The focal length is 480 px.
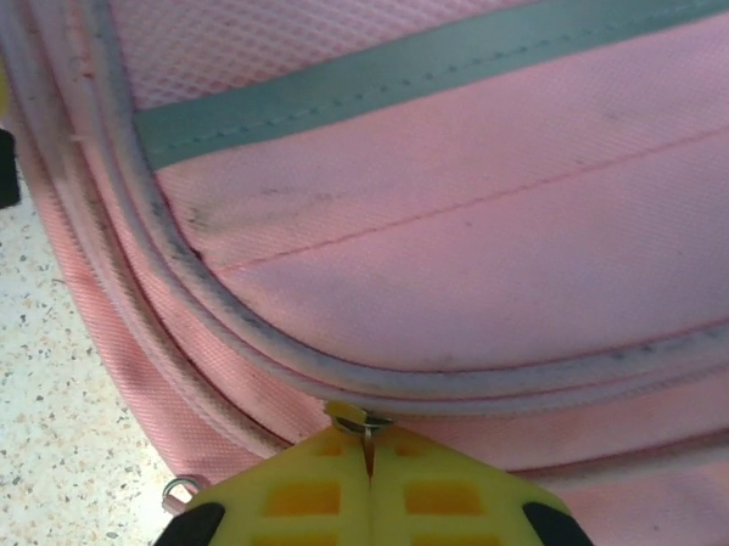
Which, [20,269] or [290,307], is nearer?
[290,307]

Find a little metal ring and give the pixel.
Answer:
(183,490)

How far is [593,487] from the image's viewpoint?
9.4cm

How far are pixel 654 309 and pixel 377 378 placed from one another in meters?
0.05

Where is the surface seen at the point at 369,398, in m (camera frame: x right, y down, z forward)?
(0.001, 0.023, 0.086)

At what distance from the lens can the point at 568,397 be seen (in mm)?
84

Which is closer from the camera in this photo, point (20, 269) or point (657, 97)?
point (657, 97)

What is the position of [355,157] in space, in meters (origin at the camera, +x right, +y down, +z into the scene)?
(-0.001, -0.018, 0.075)

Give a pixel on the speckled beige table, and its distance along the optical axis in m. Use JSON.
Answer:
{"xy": [34, 381], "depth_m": 0.203}

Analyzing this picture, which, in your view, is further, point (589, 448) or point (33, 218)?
point (33, 218)

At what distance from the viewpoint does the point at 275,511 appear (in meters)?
0.07

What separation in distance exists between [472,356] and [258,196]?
4.6 centimetres

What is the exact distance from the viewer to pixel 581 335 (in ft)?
0.27

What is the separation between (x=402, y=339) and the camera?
8.4cm

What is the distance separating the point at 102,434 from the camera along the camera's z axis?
20.0 centimetres

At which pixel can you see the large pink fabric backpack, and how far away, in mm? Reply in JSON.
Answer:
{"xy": [460, 221], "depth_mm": 78}

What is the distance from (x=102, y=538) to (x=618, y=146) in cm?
23.2

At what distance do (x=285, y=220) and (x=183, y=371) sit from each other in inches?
1.61

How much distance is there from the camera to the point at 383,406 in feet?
0.28

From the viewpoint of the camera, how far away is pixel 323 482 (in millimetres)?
71
